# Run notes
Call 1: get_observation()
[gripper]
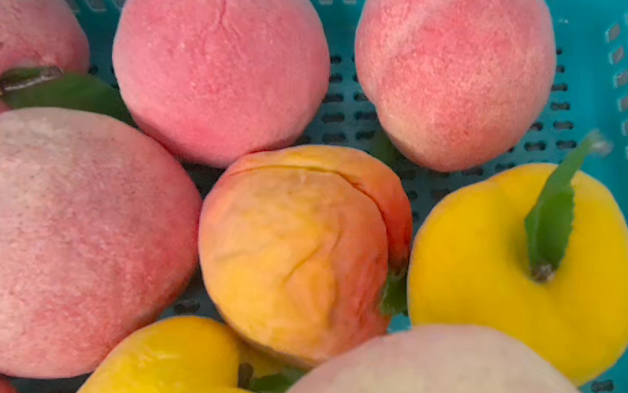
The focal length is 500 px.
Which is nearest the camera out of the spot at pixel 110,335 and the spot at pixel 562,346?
spot at pixel 562,346

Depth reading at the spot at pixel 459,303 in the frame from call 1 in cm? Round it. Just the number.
14

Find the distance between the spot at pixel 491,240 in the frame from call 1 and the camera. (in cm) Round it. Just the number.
14

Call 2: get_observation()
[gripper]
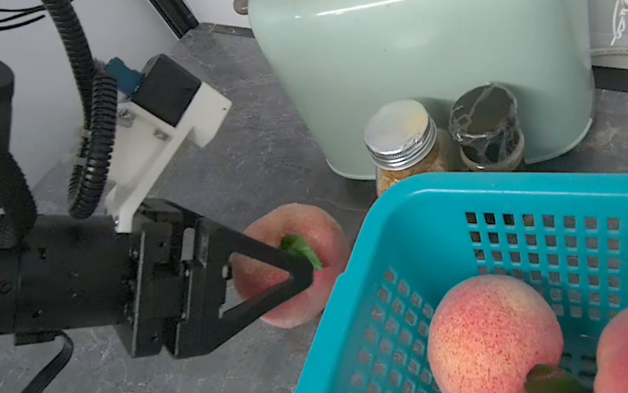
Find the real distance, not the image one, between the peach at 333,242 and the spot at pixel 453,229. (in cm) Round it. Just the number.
9

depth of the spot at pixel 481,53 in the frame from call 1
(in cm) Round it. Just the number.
15

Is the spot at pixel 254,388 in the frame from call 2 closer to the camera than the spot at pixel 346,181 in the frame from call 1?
nope

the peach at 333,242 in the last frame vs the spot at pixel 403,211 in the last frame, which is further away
peach at 333,242 in the last frame

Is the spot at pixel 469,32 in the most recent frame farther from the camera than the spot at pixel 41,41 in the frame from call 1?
yep

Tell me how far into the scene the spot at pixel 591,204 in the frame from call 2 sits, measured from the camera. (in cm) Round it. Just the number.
22

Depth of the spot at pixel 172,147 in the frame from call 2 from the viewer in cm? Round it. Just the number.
31

